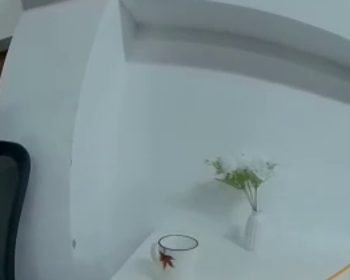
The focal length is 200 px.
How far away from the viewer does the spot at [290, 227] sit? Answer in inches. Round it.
22 inches.
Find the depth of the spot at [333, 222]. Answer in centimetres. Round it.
53 centimetres.
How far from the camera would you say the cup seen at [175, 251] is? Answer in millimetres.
329 millimetres.
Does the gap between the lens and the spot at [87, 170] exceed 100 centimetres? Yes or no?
No.
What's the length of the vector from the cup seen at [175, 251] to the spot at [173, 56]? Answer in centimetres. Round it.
63 centimetres.
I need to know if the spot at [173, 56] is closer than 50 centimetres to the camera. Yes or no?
No.
